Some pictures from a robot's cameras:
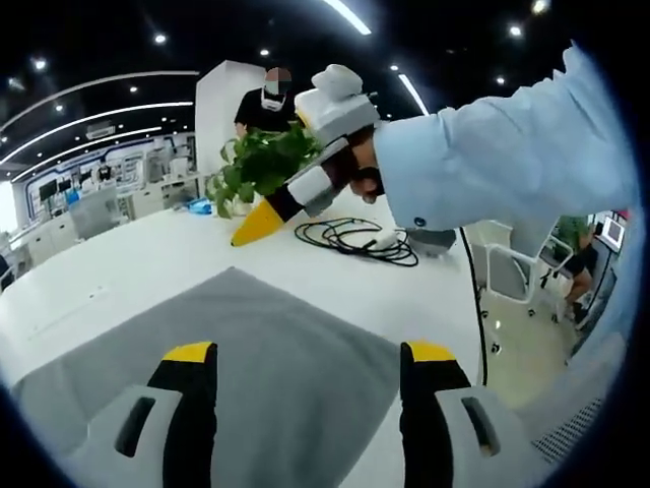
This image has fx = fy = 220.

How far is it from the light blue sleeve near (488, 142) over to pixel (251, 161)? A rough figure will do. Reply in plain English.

Best guess: 52 cm.

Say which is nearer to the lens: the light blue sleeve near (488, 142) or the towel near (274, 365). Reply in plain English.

Looks like the light blue sleeve.

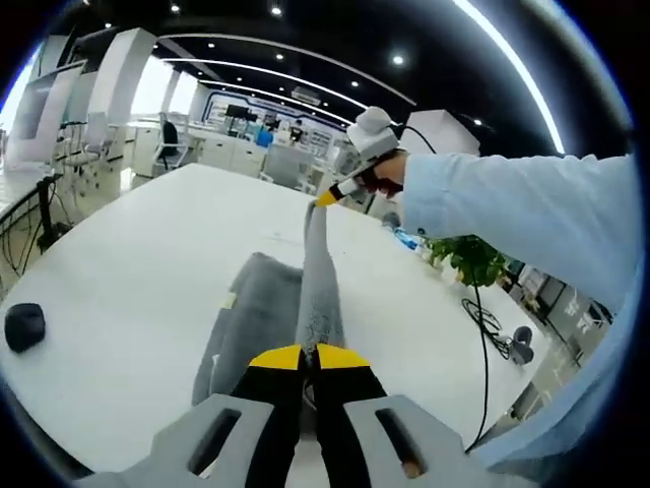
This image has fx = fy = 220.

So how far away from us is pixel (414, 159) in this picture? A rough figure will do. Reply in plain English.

26 cm or so.

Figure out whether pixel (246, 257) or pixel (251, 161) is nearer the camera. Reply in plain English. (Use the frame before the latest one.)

That would be pixel (246, 257).

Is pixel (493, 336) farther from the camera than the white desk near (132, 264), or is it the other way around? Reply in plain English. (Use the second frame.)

Pixel (493, 336), I'd say.

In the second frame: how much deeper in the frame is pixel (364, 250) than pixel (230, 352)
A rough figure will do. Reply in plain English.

I'd say 51 cm.

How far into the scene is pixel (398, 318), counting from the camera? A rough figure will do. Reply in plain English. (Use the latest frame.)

Somewhere near 45 cm.

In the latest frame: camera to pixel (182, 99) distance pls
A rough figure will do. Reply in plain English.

About 432 cm from the camera.

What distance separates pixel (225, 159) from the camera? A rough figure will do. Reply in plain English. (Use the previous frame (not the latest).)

Looks like 58 cm.

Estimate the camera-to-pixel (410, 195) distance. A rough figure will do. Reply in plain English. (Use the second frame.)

Depth: 26 cm.

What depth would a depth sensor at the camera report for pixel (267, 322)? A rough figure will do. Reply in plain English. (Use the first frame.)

That's 27 cm.

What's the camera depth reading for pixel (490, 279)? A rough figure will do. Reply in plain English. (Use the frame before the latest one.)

76 cm or so.

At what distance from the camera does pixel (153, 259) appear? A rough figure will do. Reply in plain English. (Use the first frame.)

Roughly 41 cm.

